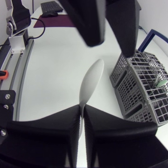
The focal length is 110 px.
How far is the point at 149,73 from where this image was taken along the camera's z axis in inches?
9.69

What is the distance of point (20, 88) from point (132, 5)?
1.023 ft

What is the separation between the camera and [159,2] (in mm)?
512

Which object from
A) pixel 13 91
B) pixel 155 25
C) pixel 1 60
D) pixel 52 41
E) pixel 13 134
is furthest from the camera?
pixel 1 60

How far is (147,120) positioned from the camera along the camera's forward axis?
0.187 meters

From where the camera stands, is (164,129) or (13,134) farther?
(164,129)

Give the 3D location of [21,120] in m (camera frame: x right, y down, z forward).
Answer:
(-0.162, 0.097, 0.229)

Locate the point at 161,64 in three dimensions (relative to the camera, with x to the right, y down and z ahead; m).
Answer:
(0.254, -0.062, 0.277)

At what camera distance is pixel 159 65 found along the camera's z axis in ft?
0.898

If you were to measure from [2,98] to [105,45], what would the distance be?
483mm

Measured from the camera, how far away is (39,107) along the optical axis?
0.860 ft

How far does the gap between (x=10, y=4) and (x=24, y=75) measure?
24.7cm

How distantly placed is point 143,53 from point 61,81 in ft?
0.886

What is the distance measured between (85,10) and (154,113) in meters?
0.205

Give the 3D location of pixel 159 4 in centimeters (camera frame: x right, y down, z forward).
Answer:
(63.7, -64.9, 51.5)

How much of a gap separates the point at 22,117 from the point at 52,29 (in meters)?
0.479

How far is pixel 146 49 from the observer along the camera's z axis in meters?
0.569

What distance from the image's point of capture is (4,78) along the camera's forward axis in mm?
242

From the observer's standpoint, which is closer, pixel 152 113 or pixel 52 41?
pixel 152 113

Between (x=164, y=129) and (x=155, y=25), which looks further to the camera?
(x=155, y=25)

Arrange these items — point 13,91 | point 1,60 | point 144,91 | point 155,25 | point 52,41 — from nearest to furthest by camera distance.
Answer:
1. point 144,91
2. point 13,91
3. point 52,41
4. point 155,25
5. point 1,60

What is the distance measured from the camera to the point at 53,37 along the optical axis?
0.468 m

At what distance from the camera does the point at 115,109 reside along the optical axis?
0.973 feet
